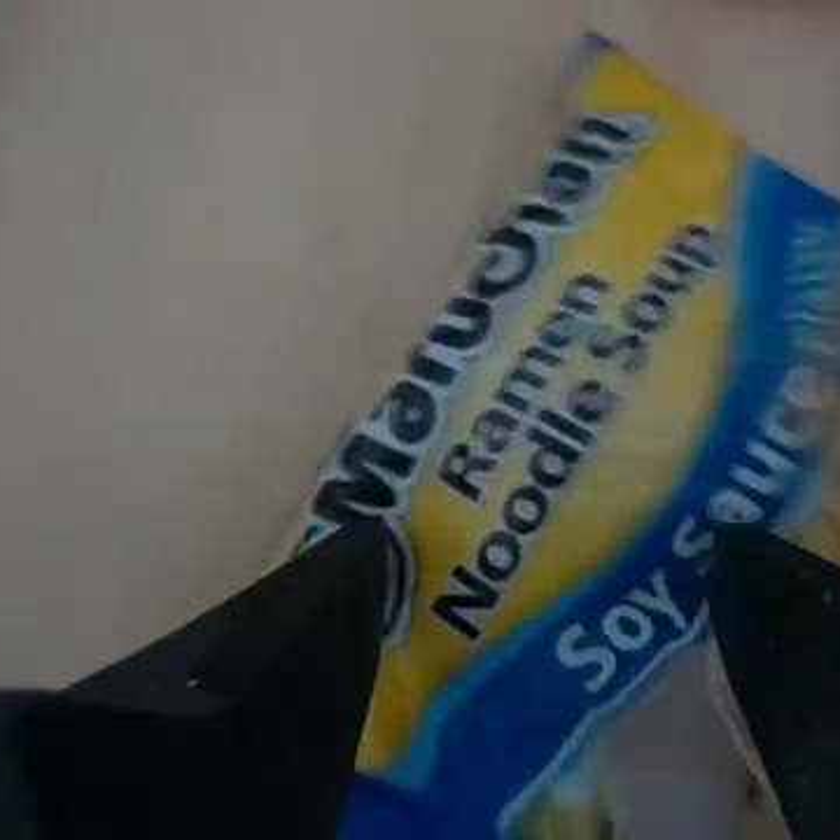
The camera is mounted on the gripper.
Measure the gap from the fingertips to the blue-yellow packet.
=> 0.036 m
